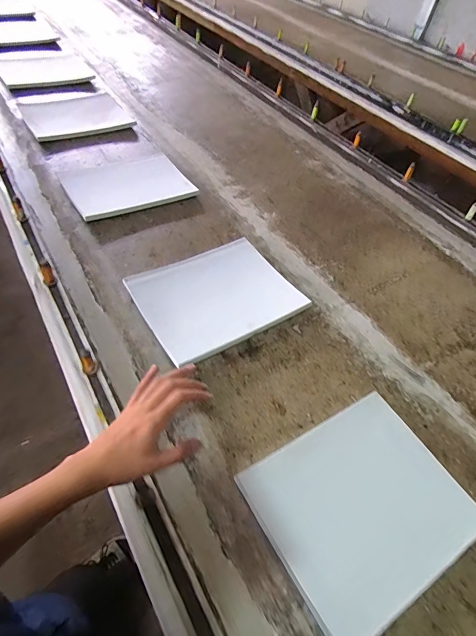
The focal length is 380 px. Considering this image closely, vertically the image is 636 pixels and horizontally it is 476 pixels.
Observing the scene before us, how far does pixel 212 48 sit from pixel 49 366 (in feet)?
4.989

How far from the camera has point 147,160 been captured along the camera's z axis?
3.089ft

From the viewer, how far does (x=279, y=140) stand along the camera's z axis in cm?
109.5

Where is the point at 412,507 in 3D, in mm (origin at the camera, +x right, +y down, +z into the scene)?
(210, 228, 470)

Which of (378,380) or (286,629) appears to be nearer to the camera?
(286,629)

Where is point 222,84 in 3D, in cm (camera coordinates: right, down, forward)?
(-5.8, -86.1, 134.9)

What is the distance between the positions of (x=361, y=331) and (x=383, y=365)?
0.070 metres

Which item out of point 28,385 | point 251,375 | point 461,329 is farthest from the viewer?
point 28,385

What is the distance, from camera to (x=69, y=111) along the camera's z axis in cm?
106.1

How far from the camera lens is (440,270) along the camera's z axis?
81.0cm

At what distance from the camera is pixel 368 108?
135.5 cm

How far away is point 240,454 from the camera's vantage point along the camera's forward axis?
515 millimetres

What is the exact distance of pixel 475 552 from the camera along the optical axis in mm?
472

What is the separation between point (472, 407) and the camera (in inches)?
23.70

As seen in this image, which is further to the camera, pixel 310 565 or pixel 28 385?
pixel 28 385

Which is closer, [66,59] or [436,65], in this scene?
[66,59]

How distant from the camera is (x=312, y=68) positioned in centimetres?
154.2

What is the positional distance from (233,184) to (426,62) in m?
1.560

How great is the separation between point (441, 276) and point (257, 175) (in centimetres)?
49.1

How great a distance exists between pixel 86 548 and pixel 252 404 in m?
0.979

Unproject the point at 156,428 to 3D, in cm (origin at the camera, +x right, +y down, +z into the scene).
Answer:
(-8.6, 11.5, 39.7)

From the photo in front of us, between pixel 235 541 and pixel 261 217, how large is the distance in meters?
0.635

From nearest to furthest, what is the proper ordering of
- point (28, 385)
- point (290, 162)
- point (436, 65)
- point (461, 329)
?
point (461, 329) → point (290, 162) → point (28, 385) → point (436, 65)
